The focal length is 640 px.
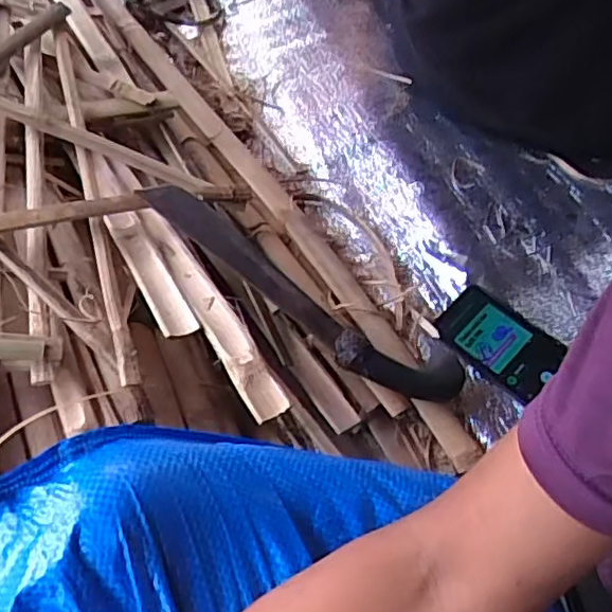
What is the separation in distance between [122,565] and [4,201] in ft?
1.312

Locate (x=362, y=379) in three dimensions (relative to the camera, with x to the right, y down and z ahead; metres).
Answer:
(0.055, 0.072, 0.622)

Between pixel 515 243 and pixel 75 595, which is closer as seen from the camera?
pixel 75 595

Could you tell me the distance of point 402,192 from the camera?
31.80 inches

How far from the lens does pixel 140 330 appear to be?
61.6cm

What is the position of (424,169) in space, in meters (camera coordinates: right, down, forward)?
(0.153, -0.176, 0.825)

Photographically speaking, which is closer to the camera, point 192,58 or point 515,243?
point 515,243

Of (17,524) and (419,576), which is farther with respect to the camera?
(17,524)

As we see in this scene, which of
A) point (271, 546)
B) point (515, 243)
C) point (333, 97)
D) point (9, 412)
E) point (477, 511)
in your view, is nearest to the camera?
point (477, 511)

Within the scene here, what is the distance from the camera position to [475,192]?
2.671 ft

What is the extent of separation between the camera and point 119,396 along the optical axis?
53.2 centimetres

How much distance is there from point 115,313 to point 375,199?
389 mm

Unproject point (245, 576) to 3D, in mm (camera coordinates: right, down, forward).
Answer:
(-34, 153, 362)

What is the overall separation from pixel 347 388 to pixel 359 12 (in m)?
0.654

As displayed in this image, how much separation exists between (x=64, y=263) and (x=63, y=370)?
0.428ft

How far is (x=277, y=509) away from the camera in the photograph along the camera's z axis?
388 mm

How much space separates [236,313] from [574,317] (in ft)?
1.266

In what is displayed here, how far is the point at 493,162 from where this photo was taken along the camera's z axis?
0.844m

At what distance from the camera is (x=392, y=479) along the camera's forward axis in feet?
1.458

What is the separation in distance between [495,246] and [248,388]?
384mm

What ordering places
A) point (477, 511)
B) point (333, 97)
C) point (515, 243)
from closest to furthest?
point (477, 511), point (515, 243), point (333, 97)

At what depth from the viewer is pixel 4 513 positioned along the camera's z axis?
0.362m

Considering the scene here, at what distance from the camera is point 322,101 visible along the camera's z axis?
2.949 feet
